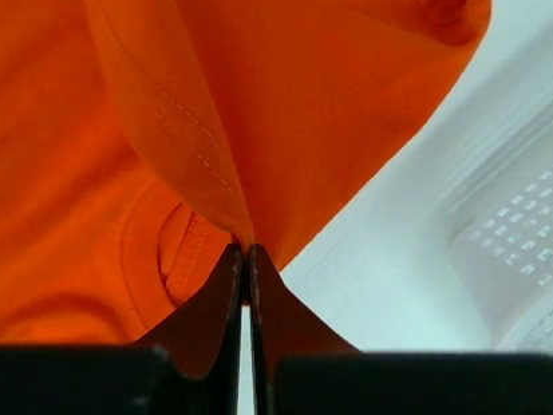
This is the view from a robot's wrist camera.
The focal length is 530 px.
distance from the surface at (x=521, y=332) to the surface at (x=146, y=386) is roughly 8.9 in
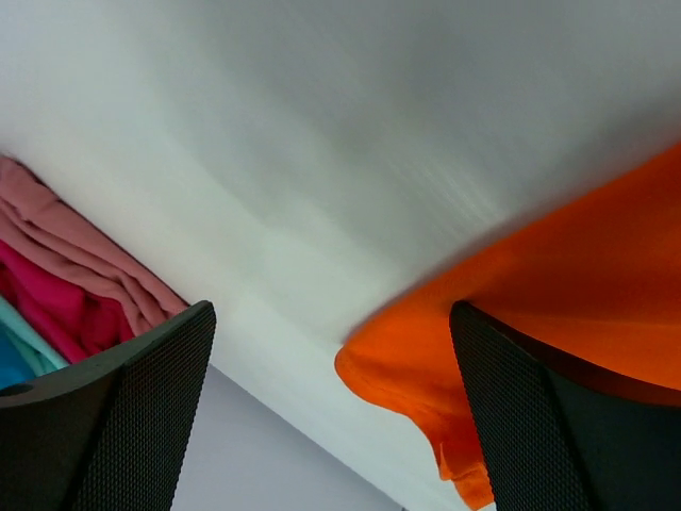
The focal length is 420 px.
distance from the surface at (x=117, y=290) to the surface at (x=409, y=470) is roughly 11.6 in
